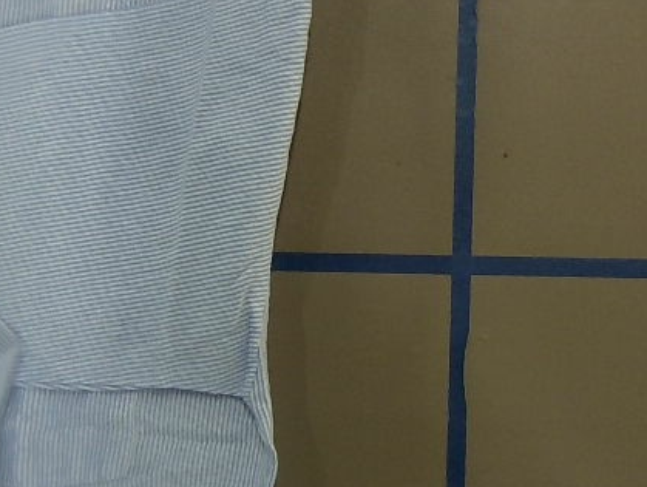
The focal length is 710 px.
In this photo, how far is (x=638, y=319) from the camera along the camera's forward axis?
0.355 m

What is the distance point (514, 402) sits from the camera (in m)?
0.364

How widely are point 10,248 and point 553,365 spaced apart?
0.960 feet

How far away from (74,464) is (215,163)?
0.564ft

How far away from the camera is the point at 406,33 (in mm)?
372

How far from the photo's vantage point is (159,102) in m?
0.383

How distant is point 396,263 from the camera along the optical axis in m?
0.372

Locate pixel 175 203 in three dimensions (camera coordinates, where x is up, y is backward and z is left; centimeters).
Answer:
(2.1, -37.9, 7.7)

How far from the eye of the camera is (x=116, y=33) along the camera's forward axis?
388 mm

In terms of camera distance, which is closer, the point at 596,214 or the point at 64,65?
the point at 596,214

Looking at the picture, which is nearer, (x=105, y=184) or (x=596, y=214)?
(x=596, y=214)

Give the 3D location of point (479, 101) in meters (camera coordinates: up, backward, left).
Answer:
(0.074, -0.367, -0.081)

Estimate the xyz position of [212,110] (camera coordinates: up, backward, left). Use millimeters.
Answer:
(68, -374, 57)

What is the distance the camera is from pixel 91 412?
0.381 meters

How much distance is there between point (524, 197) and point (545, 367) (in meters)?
0.089

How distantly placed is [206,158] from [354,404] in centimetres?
14.9

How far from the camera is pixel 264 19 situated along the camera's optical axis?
14.46 inches

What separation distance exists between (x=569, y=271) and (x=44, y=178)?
0.917 ft

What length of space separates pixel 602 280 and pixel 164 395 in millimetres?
237

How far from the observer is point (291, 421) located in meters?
0.377
